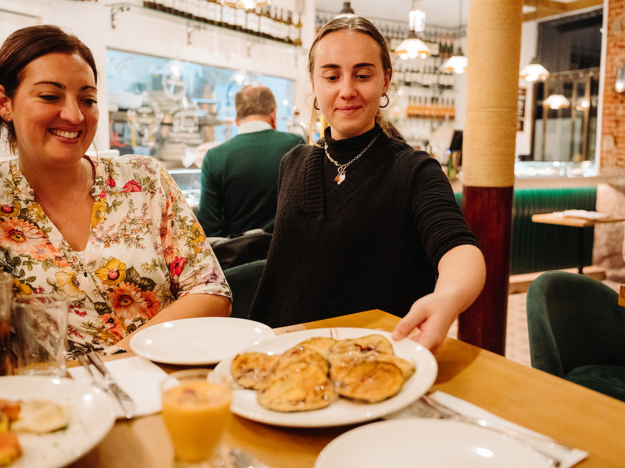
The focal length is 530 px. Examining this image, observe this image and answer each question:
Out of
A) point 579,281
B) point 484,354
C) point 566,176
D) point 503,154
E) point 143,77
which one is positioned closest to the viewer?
point 484,354

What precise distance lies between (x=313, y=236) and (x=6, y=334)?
1.01 meters

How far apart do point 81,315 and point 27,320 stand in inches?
26.6

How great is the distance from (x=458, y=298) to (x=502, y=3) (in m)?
2.51

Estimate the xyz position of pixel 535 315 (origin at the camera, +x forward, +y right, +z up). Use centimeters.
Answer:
(178, 76, -28)

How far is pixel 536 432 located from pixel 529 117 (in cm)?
953

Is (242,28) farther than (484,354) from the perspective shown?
Yes

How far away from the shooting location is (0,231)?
151 cm

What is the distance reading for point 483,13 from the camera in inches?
119

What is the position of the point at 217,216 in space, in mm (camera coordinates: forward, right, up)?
(3393, -612, 115)

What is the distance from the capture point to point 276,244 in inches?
72.7

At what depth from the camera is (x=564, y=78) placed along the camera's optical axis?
8700 millimetres

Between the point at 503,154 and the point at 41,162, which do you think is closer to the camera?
the point at 41,162

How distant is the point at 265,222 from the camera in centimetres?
338

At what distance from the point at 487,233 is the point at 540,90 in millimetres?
6993

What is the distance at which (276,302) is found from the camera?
1.83 metres

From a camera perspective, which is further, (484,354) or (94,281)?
(94,281)

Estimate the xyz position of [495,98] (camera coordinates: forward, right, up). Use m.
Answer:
(3.07, 1.08, 0.80)

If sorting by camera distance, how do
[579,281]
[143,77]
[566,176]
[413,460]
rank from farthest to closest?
[566,176] > [143,77] > [579,281] > [413,460]

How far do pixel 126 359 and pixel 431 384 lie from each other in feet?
1.97

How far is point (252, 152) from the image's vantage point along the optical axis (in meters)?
3.36

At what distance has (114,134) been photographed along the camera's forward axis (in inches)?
197

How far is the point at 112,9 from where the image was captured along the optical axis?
4.69 metres
